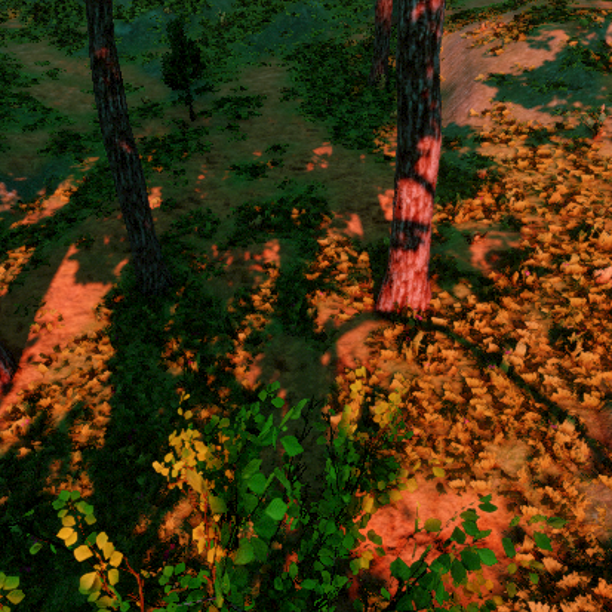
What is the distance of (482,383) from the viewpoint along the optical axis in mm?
8478

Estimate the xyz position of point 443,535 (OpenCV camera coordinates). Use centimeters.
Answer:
(197, 332, 698)

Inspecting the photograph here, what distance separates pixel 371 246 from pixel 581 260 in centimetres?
471

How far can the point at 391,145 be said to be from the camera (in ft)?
54.4

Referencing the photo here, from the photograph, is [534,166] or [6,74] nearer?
[534,166]

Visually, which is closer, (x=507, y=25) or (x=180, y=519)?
(x=180, y=519)

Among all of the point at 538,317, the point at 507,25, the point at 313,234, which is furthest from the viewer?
the point at 507,25

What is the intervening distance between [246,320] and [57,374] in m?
4.04

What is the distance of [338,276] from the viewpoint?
38.3 ft

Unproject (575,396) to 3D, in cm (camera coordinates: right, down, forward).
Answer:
(441, 148, 803)

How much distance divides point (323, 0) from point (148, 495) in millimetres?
28164

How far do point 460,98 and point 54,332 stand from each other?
50.1 feet

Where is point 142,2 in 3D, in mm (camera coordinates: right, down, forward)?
(-8968, -16635, 25447)

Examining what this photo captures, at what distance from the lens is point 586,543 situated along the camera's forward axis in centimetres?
652

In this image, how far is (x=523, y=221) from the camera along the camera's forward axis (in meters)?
11.8

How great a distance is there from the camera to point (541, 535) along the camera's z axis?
207cm

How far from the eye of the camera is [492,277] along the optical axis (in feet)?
34.1

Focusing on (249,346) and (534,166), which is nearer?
(249,346)

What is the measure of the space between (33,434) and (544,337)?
31.3ft

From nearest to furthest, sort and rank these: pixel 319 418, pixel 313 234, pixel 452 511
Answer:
pixel 452 511 < pixel 319 418 < pixel 313 234

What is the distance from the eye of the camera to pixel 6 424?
8.34 m

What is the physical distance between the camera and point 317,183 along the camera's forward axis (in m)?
15.1

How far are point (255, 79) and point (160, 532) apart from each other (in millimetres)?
21136
